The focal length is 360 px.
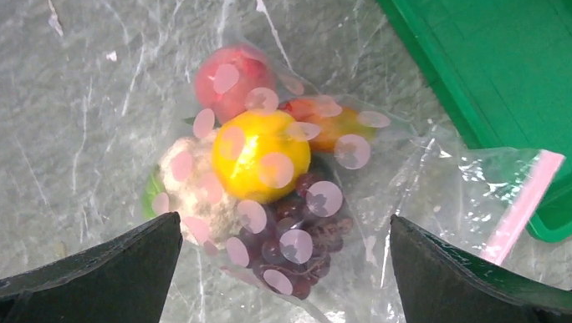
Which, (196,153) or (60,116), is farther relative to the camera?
(60,116)

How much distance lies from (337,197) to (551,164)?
14.4 cm

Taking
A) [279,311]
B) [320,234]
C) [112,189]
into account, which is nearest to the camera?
[320,234]

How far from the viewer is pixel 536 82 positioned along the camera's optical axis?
0.384 metres

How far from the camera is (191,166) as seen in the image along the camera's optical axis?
0.984ft

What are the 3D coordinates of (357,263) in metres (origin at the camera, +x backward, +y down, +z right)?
(-0.381, 0.110, 0.077)

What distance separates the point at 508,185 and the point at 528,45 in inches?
9.11

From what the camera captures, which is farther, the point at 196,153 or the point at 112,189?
the point at 112,189

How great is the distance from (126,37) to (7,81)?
0.147 m

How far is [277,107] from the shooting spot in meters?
0.279

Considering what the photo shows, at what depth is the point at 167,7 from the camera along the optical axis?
42.2 centimetres

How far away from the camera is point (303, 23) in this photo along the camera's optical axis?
40.9 cm

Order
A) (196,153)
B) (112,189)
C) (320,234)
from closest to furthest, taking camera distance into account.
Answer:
(320,234)
(196,153)
(112,189)

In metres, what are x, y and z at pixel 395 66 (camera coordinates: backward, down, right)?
(-0.397, -0.104, 0.121)

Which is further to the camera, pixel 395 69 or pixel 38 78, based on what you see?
pixel 38 78

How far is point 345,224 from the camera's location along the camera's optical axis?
10.95 inches

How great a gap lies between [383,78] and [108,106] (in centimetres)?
31.0

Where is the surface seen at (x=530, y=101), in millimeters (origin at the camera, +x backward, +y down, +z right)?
(-383, -65, 266)

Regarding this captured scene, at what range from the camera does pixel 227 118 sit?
11.41 inches

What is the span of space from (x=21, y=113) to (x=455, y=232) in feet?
1.548

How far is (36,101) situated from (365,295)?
43.0 centimetres

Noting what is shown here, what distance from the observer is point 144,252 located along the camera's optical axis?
115 mm

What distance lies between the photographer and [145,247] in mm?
115
